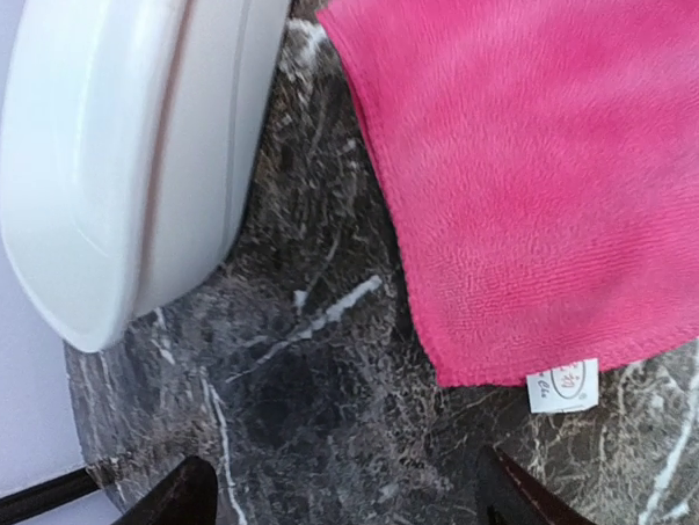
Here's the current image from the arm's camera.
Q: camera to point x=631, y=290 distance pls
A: 10.1 cm.
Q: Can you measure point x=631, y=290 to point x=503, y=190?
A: 5.2 cm.
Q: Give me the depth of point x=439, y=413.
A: 14.7 cm.
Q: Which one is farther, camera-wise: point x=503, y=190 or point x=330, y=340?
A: Point x=330, y=340.
